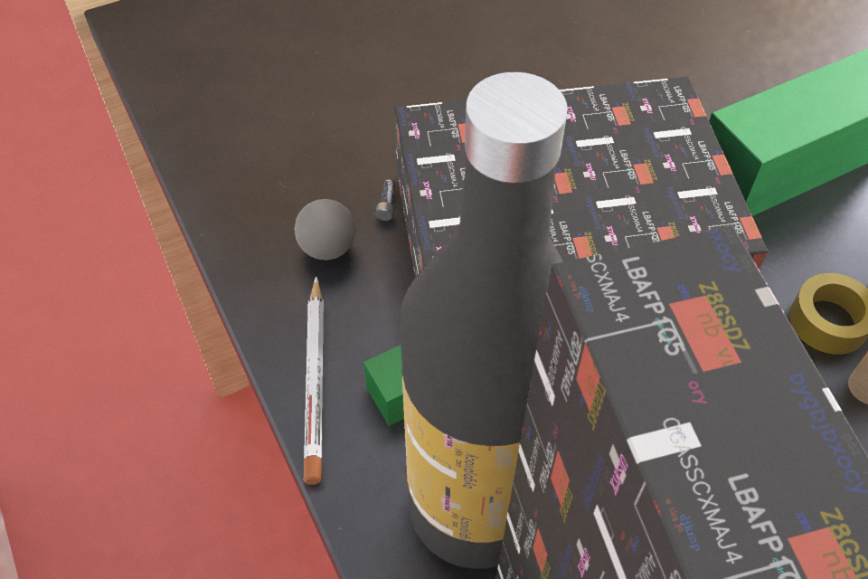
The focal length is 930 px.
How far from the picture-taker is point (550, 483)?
0.322 m

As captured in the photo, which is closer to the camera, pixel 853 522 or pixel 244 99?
pixel 853 522

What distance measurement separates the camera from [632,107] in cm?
61.0

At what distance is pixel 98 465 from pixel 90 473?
1.4cm

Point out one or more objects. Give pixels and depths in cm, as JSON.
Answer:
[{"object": "pencil", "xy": [314, 388], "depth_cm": 55.4}]

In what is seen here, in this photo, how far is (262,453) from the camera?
4.114ft

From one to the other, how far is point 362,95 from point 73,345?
82.6 centimetres

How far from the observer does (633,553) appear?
0.808ft

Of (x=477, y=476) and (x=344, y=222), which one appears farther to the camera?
(x=344, y=222)

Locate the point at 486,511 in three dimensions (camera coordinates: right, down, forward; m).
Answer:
(0.025, 0.104, 0.435)

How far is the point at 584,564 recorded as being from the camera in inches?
11.78

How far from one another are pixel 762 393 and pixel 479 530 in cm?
24.3

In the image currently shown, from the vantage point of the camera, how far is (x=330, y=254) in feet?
1.971

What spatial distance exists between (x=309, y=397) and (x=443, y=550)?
123 millimetres

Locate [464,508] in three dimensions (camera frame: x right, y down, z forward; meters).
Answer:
(0.014, 0.103, 0.436)

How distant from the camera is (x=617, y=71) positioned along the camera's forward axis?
0.728 m

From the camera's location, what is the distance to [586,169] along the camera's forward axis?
0.578 metres

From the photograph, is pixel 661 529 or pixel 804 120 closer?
pixel 661 529
